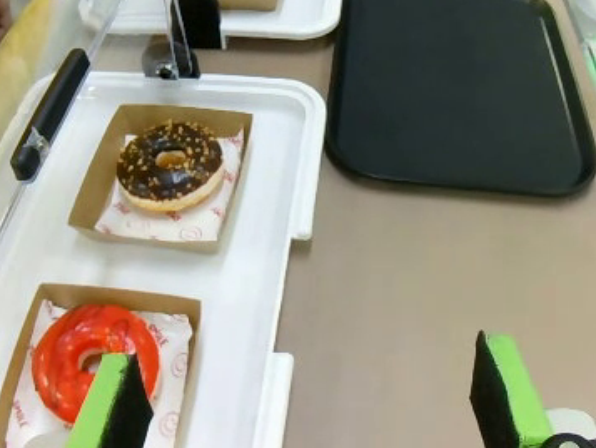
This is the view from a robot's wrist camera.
<question>What is the depth value of the spot at pixel (409, 72)? [inches]</question>
<answer>24.4</answer>
<question>Of the spot at pixel (37, 194) and the spot at pixel (546, 9), is the latter farther from the camera? (yes/no)</question>
<answer>Yes.</answer>
<question>I'm trying to figure out how much farther back the spot at pixel (379, 278) is than the spot at pixel (294, 440). Any idea? [inches]</question>
<answer>2.9</answer>
<question>Please identify which of the spot at pixel (575, 181) and the spot at pixel (212, 410) is nearest the camera.</question>
<answer>spot at pixel (212, 410)</answer>
